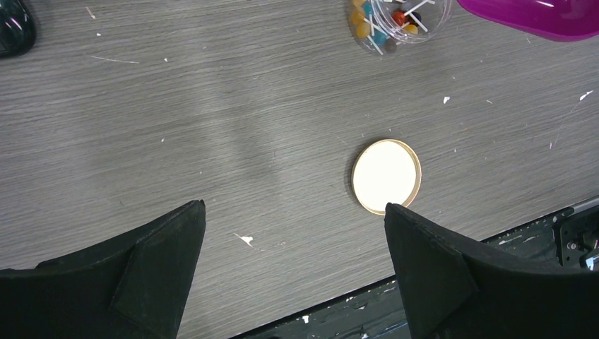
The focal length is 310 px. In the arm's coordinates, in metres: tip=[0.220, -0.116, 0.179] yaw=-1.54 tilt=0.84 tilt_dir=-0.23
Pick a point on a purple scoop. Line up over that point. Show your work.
Purple scoop: pixel (562, 20)
Going straight down, the gripper lands at: (250, 178)
Error right in the picture ~ 0.213 m
Error up in the picture ~ 0.125 m
Picture right, in the arm's axes = (cos(yaw), sin(yaw)) = (cos(-1.54), sin(-1.54)) = (0.031, -1.000)
Picture up, in the arm's axes = (-sin(yaw), cos(yaw)) = (1.000, 0.031)
Move = error right * picture right + error up * picture up = 0.213 * (0.031, -1.000) + 0.125 * (1.000, 0.031) = (0.132, -0.209) m
Target = tip + move = (0.220, -0.116) + (0.132, -0.209) = (0.352, -0.325) m
Distance to move = sqrt(0.132**2 + (-0.209)**2) = 0.247 m
Lined up already (within 0.02 m)? 0.247 >= 0.02, so no
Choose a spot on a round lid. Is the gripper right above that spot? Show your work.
Round lid: pixel (386, 176)
Going straight down, the gripper lands at: (250, 178)
Error right in the picture ~ 0.152 m
Error up in the picture ~ -0.001 m
Picture right, in the arm's axes = (cos(yaw), sin(yaw)) = (cos(-1.54), sin(-1.54)) = (0.031, -1.000)
Picture up, in the arm's axes = (-sin(yaw), cos(yaw)) = (1.000, 0.031)
Move = error right * picture right + error up * picture up = 0.152 * (0.031, -1.000) + (-0.001) * (1.000, 0.031) = (0.004, -0.152) m
Target = tip + move = (0.220, -0.116) + (0.004, -0.152) = (0.224, -0.268) m
Distance to move = sqrt(0.004**2 + (-0.152)**2) = 0.152 m
Lined up (within 0.02 m)? 0.152 >= 0.02, so no
